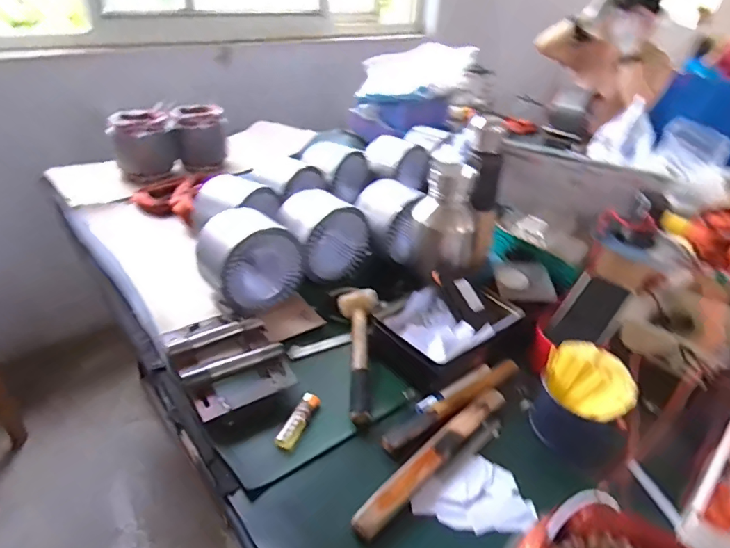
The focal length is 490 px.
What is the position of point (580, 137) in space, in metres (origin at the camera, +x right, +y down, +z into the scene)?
(0.788, -0.499, 1.773)

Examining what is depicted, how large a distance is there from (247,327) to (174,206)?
513mm

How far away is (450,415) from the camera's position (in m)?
0.645

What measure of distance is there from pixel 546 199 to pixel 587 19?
1.272 metres

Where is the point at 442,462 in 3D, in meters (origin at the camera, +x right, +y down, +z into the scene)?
(0.093, 0.226, 0.584)

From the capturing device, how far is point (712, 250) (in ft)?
3.535

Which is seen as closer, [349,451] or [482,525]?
[482,525]

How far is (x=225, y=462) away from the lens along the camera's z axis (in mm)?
579

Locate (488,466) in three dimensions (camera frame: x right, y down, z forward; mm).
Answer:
(150, 235, 591)

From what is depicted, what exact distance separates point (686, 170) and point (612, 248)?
2.441 feet

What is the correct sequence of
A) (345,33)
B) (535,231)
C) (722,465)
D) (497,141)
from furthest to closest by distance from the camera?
(345,33), (535,231), (497,141), (722,465)

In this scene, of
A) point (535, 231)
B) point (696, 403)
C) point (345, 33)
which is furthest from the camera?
point (345, 33)

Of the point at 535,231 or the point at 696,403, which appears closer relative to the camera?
the point at 696,403

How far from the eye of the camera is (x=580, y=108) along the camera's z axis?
1710 mm

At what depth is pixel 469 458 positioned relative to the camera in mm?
597

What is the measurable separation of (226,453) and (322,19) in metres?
2.002

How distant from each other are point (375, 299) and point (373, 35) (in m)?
2.000

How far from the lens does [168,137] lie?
1.398 m

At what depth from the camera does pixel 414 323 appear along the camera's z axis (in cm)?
77.0

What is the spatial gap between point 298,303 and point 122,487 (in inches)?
36.00

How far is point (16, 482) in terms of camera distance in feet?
4.499

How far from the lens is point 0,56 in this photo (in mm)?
1407

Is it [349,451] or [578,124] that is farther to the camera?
[578,124]
